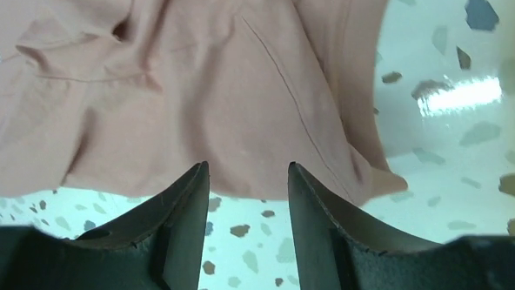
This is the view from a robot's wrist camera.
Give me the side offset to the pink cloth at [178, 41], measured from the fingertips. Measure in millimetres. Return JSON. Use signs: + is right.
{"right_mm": -47}
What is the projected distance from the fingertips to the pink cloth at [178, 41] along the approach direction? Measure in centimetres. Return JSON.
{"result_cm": 11.1}
